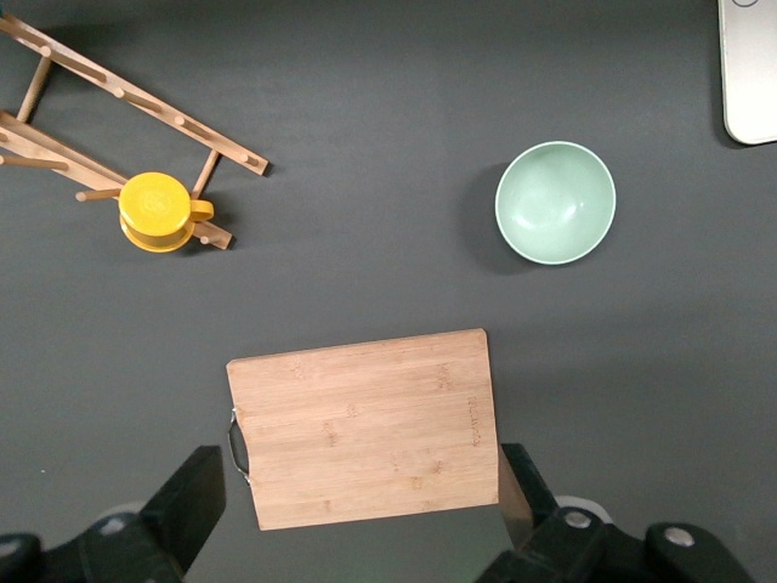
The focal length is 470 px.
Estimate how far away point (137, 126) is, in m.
0.562
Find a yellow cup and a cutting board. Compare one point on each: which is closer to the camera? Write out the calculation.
Yellow cup: at (158, 209), depth ≈ 47.4 cm
Cutting board: at (373, 430), depth ≈ 61.0 cm
Depths: 47.4 < 61.0
Closer to the camera: yellow cup
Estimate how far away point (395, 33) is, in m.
0.547
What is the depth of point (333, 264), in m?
0.590
